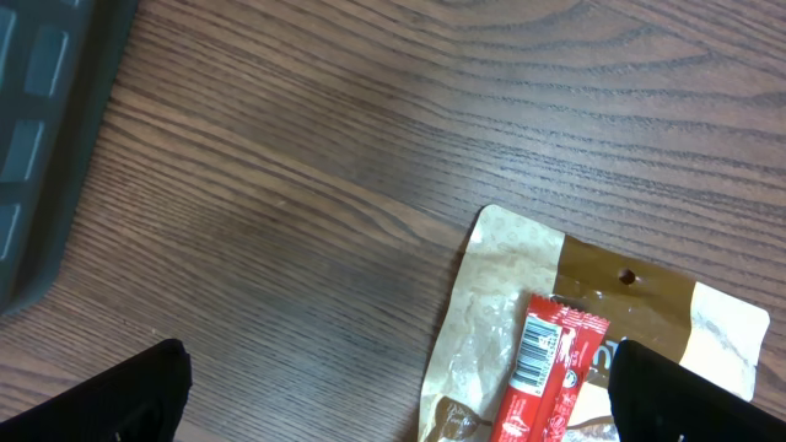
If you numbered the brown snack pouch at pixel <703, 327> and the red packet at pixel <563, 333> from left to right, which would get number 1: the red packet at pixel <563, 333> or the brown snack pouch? The red packet
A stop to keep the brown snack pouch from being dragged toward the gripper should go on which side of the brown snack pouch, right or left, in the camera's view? Left
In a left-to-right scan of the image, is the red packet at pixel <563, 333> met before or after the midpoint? After
